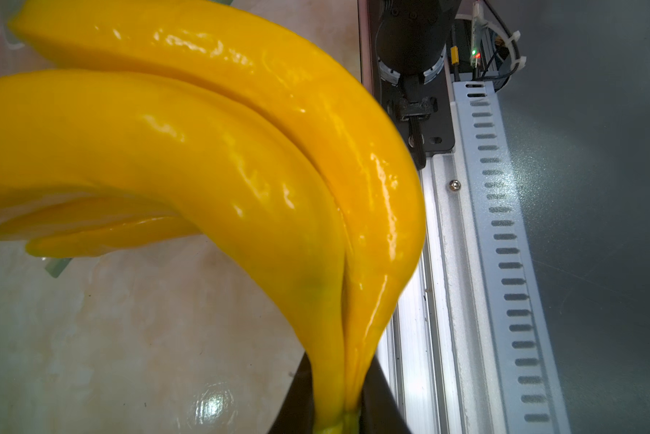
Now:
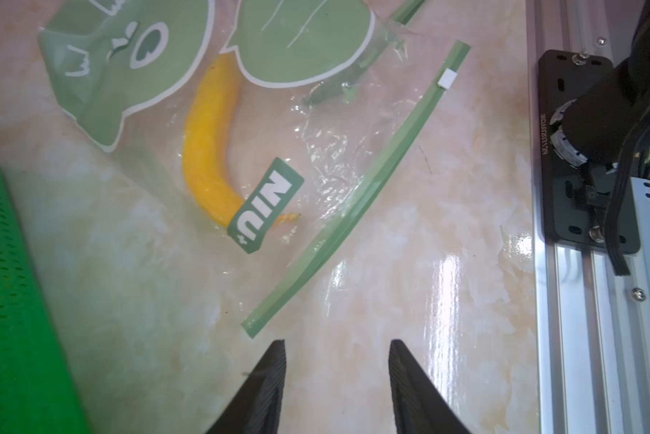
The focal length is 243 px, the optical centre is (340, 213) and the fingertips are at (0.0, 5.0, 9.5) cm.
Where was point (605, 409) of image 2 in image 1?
[433, 311]
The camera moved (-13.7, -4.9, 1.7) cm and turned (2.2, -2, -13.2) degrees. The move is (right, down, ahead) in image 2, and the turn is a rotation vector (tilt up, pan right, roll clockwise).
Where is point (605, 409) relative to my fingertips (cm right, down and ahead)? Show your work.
In image 1: (433, 311)
Lens distortion: small
Corrected for the turn = (433, 311) rotated by (-2.2, 2, 13.2) degrees = (418, 344)
Parallax in x = 418 - 605 = -187 px
Pixels from centre = 418 - 340 = 78 px
Depth = (focal length * move right - pixels from centre * move ahead) / parallax = (243 * (-13.7) - 78 * 1.7) / (-187) = (-3329.1 - 132.6) / (-187) = -3461.7 / (-187) = 18.5 cm
Right of the camera ~ 20.2 cm
Down from the camera ~ 14.0 cm
From the fingertips = (right, down, depth) - fingertips = (20.2, 14.0, 18.5) - (0.0, 5.0, 9.5) = (20.2, 9.0, 9.0) cm
Between the fingers? no
